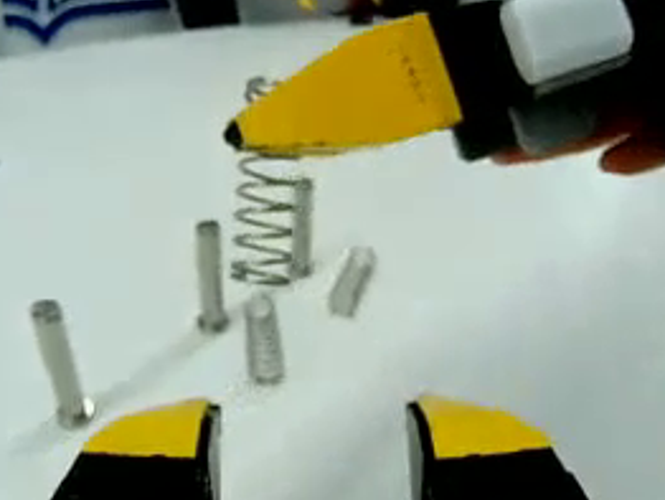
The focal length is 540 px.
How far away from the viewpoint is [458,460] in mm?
86

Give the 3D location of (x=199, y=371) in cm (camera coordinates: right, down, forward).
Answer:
(-6.0, 5.7, 23.9)

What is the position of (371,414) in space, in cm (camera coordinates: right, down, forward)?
(1.7, 7.2, 22.5)

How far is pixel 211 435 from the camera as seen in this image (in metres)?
0.101

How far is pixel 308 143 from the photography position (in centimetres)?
11.1

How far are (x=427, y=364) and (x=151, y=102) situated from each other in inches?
20.50

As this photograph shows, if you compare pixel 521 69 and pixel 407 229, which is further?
pixel 407 229

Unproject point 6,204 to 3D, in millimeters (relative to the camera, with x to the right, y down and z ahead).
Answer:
(-250, -26, 359)

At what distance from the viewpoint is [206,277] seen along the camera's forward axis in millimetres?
250

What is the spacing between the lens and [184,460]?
0.089m

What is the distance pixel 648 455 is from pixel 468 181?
0.310 m

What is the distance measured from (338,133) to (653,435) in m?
0.208

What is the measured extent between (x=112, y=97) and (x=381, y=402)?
1.905 feet

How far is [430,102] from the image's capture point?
0.110 meters

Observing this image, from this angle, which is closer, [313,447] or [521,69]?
[521,69]

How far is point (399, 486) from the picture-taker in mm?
191

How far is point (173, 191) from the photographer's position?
406mm

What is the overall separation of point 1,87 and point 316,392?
731mm

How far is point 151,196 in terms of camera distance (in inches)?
15.59

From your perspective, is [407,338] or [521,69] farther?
[407,338]

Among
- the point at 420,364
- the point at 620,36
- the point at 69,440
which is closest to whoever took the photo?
the point at 620,36

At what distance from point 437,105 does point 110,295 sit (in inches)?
9.09

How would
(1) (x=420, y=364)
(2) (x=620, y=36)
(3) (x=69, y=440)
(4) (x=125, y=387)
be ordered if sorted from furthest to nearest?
(1) (x=420, y=364)
(4) (x=125, y=387)
(3) (x=69, y=440)
(2) (x=620, y=36)
